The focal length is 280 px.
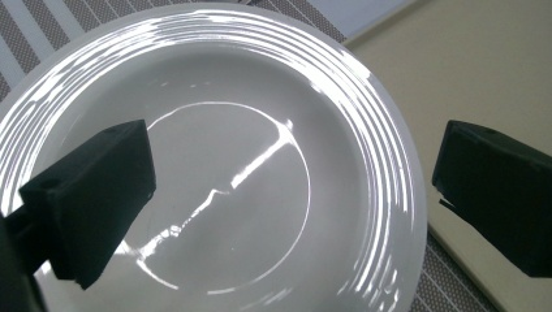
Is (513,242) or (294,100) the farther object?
(294,100)

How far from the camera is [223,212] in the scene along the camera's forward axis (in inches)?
6.27

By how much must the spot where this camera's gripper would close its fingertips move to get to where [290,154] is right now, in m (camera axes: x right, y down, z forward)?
(0.004, 0.003, 0.065)

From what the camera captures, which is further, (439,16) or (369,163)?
(439,16)

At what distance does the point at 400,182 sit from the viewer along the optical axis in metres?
0.147

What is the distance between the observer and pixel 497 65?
21.3 cm

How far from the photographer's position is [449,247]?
16.4 centimetres

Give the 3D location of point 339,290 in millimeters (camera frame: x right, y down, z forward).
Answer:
(30, 63, 133)

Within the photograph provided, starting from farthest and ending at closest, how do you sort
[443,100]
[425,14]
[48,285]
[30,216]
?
[425,14]
[443,100]
[48,285]
[30,216]

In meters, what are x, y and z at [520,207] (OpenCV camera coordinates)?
(0.056, 0.012, 0.065)

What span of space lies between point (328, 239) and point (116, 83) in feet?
0.474

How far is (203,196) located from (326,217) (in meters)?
0.070

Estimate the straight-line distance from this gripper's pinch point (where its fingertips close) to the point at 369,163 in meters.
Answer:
0.065

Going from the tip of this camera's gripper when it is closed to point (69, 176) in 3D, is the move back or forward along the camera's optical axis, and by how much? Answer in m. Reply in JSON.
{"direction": "back", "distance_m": 0.049}

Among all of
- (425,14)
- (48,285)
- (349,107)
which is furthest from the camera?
(425,14)

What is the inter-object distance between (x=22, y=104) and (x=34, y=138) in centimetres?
1.9

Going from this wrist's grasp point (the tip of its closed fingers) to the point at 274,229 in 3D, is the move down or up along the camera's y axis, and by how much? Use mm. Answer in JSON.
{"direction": "down", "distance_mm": 46}

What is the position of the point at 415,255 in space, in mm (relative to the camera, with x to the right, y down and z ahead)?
(67, 48, 134)

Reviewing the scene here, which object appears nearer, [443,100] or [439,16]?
[443,100]

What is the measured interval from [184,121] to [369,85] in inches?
4.41

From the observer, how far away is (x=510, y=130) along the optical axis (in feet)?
0.643

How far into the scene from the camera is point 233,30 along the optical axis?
16.6cm

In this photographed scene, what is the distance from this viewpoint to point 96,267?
0.212 ft

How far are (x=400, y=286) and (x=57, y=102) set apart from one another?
0.636 ft

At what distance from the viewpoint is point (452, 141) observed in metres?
0.080

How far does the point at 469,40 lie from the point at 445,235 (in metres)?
0.155

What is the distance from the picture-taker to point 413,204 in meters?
0.143
